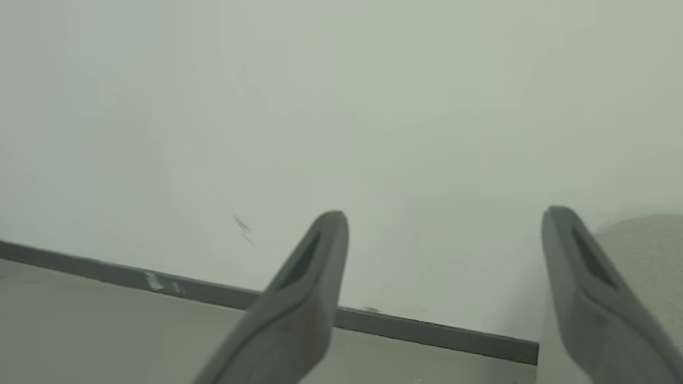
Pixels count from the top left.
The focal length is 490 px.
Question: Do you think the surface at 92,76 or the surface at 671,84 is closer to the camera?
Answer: the surface at 671,84

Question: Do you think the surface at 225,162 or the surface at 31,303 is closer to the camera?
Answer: the surface at 225,162

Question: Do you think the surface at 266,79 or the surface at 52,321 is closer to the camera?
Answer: the surface at 266,79

